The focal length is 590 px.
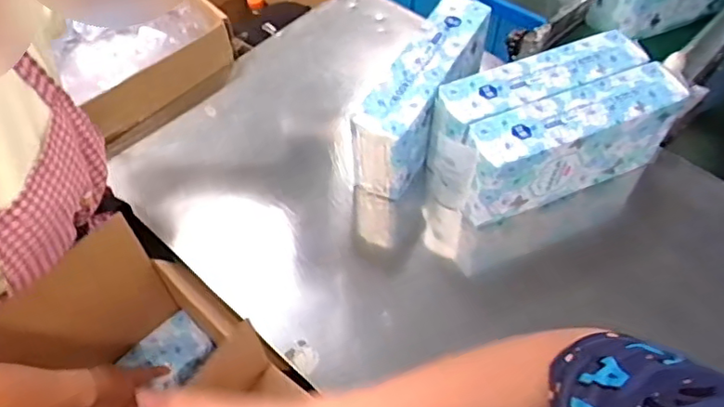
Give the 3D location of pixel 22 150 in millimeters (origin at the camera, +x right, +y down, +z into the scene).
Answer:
(-376, -59, 657)

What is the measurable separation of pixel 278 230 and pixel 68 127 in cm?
39.6

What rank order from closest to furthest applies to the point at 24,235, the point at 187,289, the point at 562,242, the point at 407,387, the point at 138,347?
1. the point at 407,387
2. the point at 24,235
3. the point at 187,289
4. the point at 138,347
5. the point at 562,242

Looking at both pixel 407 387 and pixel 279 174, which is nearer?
pixel 407 387

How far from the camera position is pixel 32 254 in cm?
67.5

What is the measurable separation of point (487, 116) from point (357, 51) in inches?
15.98

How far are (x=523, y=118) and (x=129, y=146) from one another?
0.71 metres

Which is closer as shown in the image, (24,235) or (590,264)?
(24,235)

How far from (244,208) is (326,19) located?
467mm

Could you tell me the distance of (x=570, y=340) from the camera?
49.0 centimetres

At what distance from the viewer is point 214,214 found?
1026 mm

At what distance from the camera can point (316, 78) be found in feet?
3.81

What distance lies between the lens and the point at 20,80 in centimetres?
68.2

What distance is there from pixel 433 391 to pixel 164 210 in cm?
68.4

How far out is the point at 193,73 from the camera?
3.641 ft

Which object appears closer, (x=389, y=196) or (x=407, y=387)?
(x=407, y=387)

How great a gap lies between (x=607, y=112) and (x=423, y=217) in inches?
14.22

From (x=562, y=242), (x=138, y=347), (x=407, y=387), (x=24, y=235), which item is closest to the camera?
(x=407, y=387)

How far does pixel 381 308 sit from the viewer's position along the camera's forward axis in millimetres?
923

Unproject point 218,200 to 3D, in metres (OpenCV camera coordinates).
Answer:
(-0.247, -0.006, 1.021)

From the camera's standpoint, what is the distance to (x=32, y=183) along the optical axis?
667 millimetres

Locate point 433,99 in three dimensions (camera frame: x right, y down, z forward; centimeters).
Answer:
(11.1, -15.9, 91.3)

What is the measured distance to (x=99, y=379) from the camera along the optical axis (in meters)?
0.86
